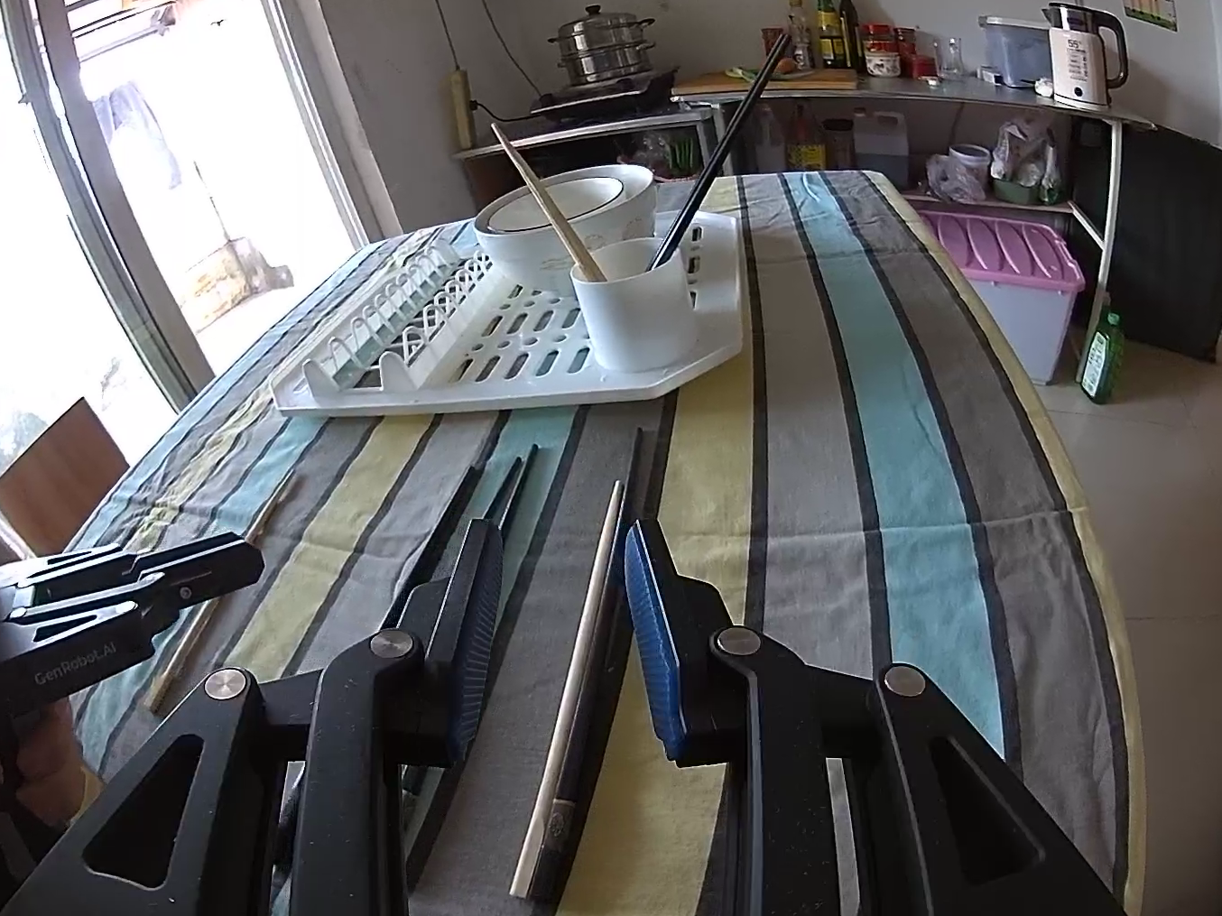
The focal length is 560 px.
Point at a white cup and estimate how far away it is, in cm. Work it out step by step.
Position in the image: (640, 316)
Edges: (582, 314), (689, 297)
Apparent size = sqrt((689 - 582)**2 + (314 - 297)**2) = 108 px
Physical size ~ 6.3 cm
Distance = focal length * physical size / apparent size = 560 * 6.3 / 108 = 32.7 cm
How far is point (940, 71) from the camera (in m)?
1.003
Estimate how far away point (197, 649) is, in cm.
24.6
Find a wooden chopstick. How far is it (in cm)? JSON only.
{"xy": [199, 621], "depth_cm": 25.9}
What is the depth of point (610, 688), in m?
0.190
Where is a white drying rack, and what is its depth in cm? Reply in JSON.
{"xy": [439, 336], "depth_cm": 42.2}
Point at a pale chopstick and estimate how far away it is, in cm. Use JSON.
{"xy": [574, 246], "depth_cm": 33.9}
